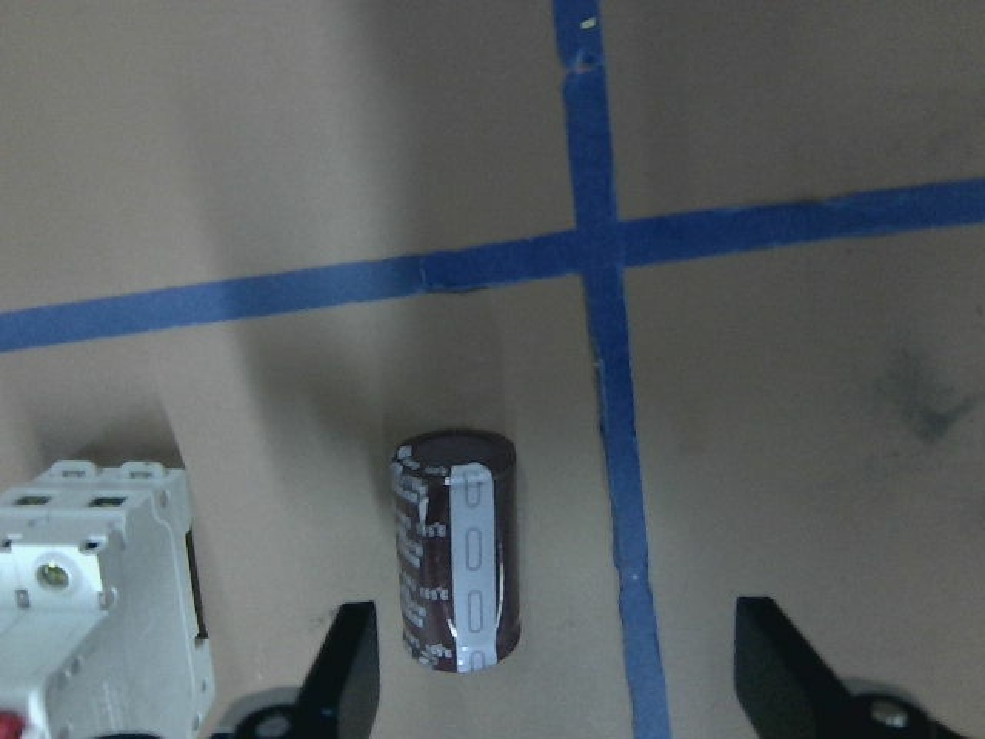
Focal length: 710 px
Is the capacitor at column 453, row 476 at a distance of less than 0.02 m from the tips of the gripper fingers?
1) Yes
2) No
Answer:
2
